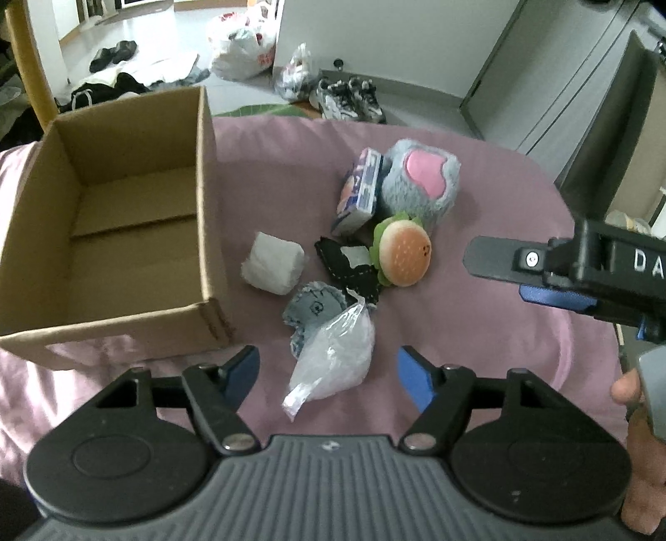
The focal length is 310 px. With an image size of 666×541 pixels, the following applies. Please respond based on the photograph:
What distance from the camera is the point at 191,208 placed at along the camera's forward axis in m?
0.25

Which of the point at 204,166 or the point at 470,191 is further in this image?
the point at 470,191

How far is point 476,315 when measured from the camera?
10.02 inches

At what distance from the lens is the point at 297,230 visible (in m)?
0.26

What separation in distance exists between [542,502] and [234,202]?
0.28 m

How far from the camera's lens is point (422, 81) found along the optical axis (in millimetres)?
1131

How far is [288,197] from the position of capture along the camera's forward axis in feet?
0.90

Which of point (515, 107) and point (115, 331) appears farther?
point (515, 107)

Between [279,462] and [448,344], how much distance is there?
21.4cm

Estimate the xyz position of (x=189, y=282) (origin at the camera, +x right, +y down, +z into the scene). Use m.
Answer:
(-0.108, 0.003, 0.223)

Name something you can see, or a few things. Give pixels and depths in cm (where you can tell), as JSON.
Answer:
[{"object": "pink sheet", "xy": [479, 175], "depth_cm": 33.7}, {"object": "burger plush", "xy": [406, 256], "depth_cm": 23.7}, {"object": "white soft block", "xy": [273, 262], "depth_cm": 22.5}, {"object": "open cardboard box", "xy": [125, 316]}, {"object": "blue-and-white packet", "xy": [360, 189], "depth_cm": 24.1}]

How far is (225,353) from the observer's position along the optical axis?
205mm

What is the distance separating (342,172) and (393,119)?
0.97m

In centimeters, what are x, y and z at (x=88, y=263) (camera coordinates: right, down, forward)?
(-20.7, -1.3, 20.6)

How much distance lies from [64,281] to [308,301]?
21.1 centimetres

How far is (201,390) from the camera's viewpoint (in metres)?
0.08

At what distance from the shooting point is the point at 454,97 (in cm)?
119.1

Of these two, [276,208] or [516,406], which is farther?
[276,208]
